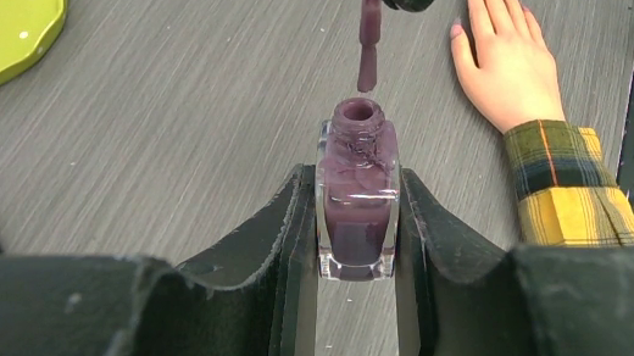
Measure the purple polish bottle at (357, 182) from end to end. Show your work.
Actual span ≈ 4.6 cm
Edges: (357, 98), (357, 279)
Apparent span = 279 − 98 = 181 px
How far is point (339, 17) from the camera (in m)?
0.471
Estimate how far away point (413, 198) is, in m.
0.113
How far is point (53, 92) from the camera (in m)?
0.436
